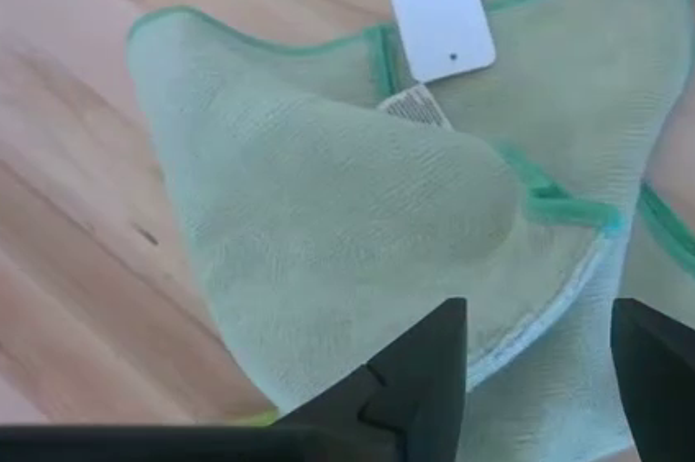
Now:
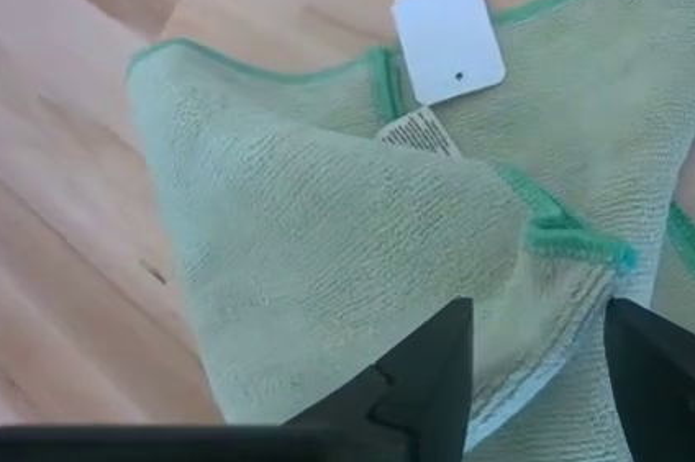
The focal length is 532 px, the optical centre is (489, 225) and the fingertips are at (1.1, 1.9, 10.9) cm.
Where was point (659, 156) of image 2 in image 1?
[634, 137]
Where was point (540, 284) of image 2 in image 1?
[536, 245]
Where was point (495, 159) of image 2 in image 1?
[487, 135]
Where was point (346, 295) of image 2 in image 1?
[353, 254]
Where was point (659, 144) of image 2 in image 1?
[634, 126]
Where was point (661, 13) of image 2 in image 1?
[638, 11]
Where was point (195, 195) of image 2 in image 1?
[206, 158]
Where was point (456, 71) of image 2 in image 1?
[450, 52]
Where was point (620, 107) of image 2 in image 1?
[600, 92]
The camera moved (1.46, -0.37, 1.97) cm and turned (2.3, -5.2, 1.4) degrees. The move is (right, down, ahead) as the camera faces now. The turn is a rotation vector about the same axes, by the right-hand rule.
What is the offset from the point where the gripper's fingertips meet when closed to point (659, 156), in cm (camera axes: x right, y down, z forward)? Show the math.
In image 1: (634, 137)
Lens distortion: small
Corrected for the turn = (634, 137) rotated by (-2.3, 5.2, -1.4) degrees = (684, 152)
Shift in x = 684 - 659 = 25 px
Pixels from centre = 684 - 489 = 195 px
Depth = (focal length * move right - pixels from centre * move ahead) / shift = (532 * 1.46 - 195 * 1.97) / 25 = (776.72 - 384.15) / 25 = 392.57 / 25 = 15.7 cm
Right of the camera = (x - centre x) * depth / focal length = (659 - 489) * 15.7 / 532 = 5.0 cm
Down from the camera = (y - centre y) * depth / focal length = (156 - 225) * 15.7 / 532 = -2.0 cm
Offset = (right, down, depth) - fingertips = (5.0, -2.0, 15.7) - (1.1, 1.9, 10.9) = (3.9, -3.9, 4.8) cm
Between the fingers? no
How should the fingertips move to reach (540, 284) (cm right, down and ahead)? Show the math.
In image 1: (536, 245)
Lens distortion: small
Corrected for the turn = (536, 245) rotated by (-2.3, 5.2, -1.4) degrees = (586, 265)
Shift in x = 586 - 540 = 46 px
Pixels from centre = 586 - 489 = 97 px
Depth = (focal length * move right - pixels from centre * move ahead) / shift = (532 * 1.46 - 97 * 1.97) / 46 = (776.72 - 191.09) / 46 = 585.63 / 46 = 12.7 cm
Right of the camera = (x - centre x) * depth / focal length = (540 - 489) * 12.7 / 532 = 1.2 cm
Down from the camera = (y - centre y) * depth / focal length = (284 - 225) * 12.7 / 532 = 1.4 cm
Offset = (right, down, depth) - fingertips = (1.2, 1.4, 12.7) - (1.1, 1.9, 10.9) = (0.1, -0.5, 1.8) cm
Between the fingers? no
